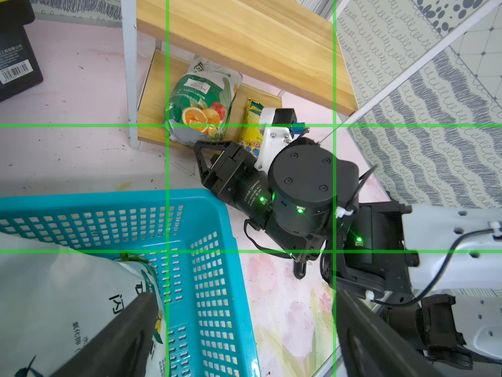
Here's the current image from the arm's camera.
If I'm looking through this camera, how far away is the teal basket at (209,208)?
About 0.269 m.

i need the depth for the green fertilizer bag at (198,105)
About 0.319 m.

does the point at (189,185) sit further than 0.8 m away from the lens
No.

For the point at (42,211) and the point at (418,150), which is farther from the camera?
The point at (418,150).

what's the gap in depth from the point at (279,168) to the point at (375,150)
About 0.490 m.

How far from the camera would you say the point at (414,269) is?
About 0.180 m.

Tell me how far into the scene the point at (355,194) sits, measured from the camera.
About 0.174 m.

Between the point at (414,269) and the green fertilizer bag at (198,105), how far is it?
About 0.315 m.

